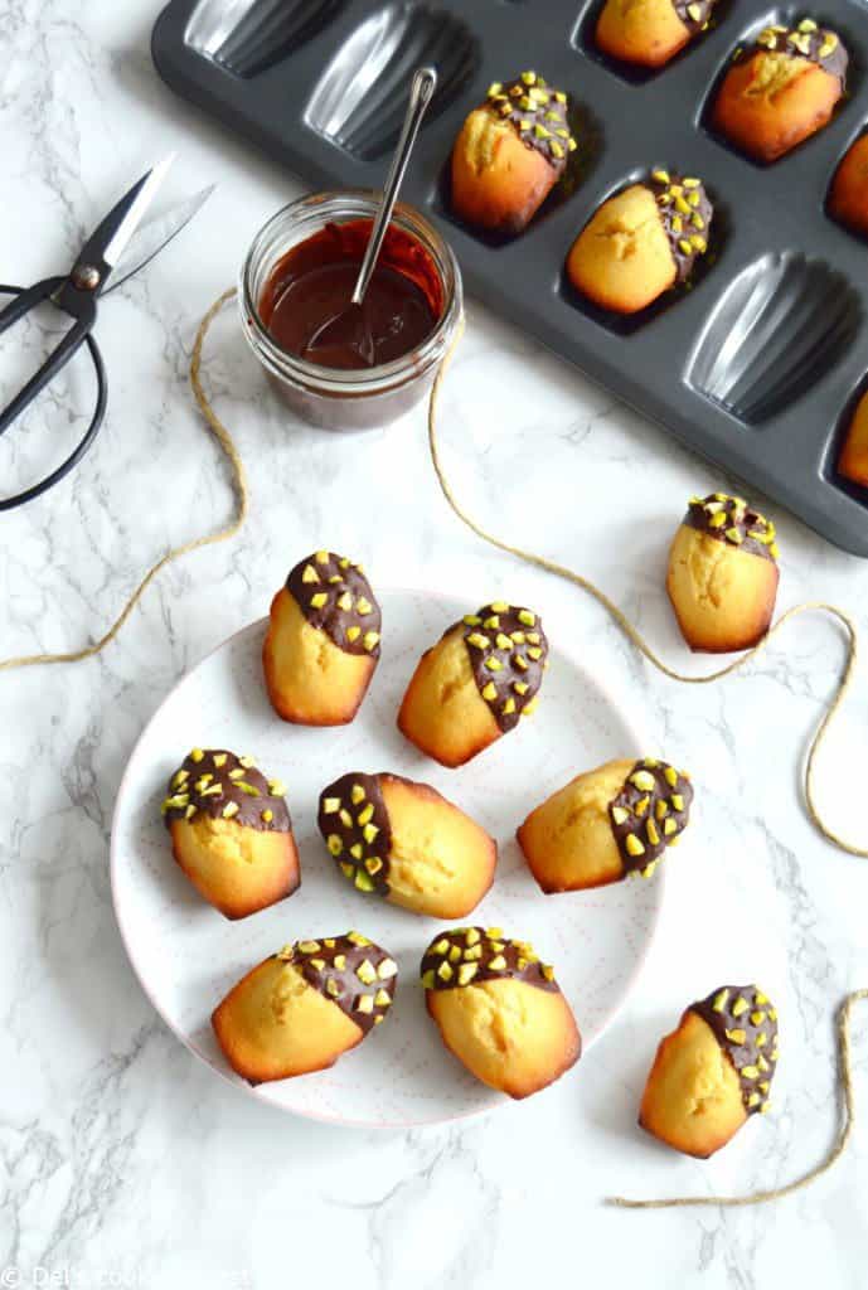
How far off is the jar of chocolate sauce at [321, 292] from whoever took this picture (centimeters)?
It's 82.8 centimeters away.

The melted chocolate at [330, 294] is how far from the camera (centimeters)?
82.7 centimeters, roughly.

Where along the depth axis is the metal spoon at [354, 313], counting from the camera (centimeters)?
Roughly 82.3 centimeters from the viewpoint.

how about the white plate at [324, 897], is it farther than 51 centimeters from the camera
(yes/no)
Yes.

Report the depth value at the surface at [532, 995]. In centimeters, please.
76.1 centimeters.

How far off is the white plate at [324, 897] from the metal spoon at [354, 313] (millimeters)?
About 226 millimeters apart.

